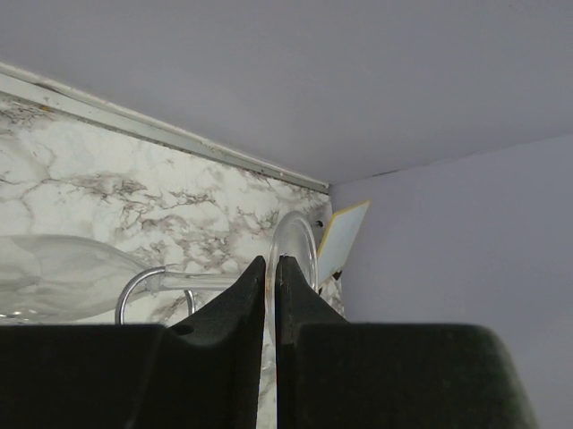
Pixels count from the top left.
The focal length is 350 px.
[request] The bowl located at (64, 278) or the spot at (337, 196), which one's closer? Tell me briefly.
[reply] The bowl located at (64, 278) is closer to the camera.
[request] Estimate depth: the spot at (304, 22). In centimeters, please. Tell me briefly.
[reply] 35.7 centimetres, roughly.
[request] camera distance: the spot at (322, 146) less than the spot at (391, 268)? Return a boolean.
[reply] True
[request] is the camera less than 19 centimetres away from the spot at (260, 46)
Return a boolean.
[reply] False
